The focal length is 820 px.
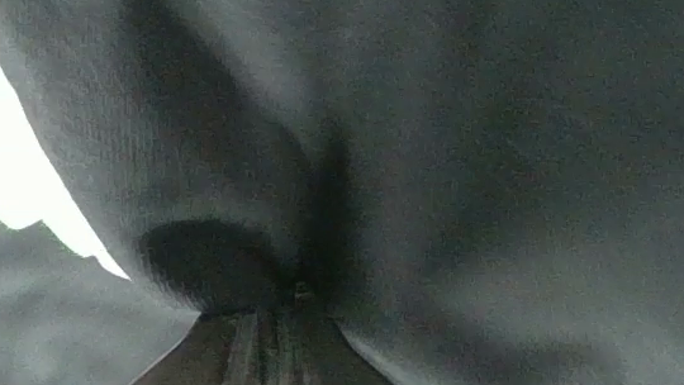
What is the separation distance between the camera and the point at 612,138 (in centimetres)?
12.2

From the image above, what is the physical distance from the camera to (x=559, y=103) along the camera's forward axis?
0.393 feet

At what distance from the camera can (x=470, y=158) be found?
129 millimetres

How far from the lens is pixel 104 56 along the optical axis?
4.74 inches

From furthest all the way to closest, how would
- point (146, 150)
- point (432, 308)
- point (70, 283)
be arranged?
point (70, 283), point (432, 308), point (146, 150)

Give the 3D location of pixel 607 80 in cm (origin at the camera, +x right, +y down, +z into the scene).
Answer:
(3.6, -1.5, 11.5)

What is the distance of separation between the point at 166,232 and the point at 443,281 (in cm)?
4.9

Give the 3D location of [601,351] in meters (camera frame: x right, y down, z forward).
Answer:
(0.047, 0.029, 0.154)

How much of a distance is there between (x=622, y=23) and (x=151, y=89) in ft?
0.220

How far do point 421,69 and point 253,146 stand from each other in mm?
29

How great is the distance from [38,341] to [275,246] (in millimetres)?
128

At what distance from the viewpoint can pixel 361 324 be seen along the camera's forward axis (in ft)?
0.492

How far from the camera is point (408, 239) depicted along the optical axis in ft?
0.460

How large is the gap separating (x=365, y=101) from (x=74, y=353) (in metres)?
0.146

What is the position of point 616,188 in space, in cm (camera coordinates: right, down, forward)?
(4.1, -0.1, 12.8)

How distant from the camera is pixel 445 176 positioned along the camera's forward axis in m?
0.132

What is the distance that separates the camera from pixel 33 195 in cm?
17.8

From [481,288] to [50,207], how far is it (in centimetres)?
9.8

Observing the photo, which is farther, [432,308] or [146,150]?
[432,308]

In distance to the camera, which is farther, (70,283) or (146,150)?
(70,283)

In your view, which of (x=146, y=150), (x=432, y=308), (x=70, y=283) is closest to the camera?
(x=146, y=150)

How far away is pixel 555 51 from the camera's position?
114 mm
